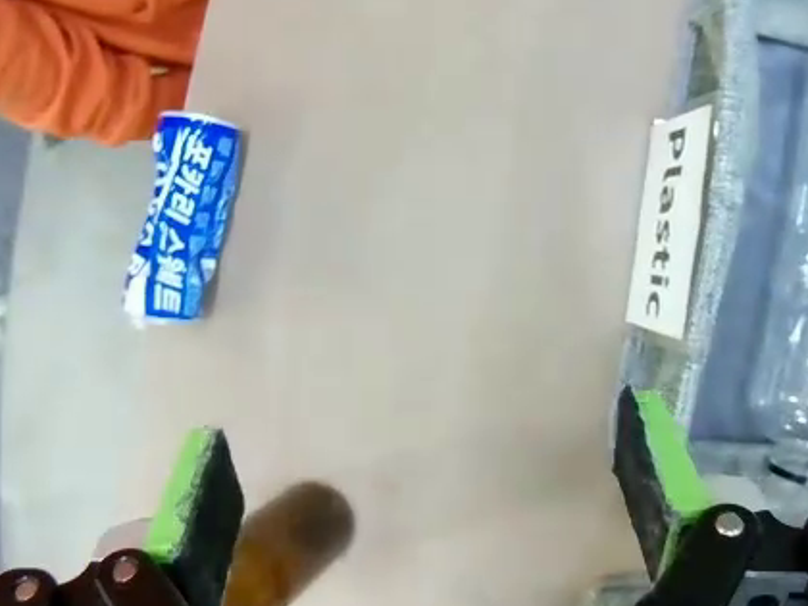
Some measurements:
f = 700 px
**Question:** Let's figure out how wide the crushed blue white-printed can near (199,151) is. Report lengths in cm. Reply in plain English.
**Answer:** Width-wise, the crushed blue white-printed can near (199,151) comes in at 5 cm.

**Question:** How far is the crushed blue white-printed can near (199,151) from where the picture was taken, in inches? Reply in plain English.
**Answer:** Seen from the camera, the crushed blue white-printed can near (199,151) lies at a depth of 16 in.

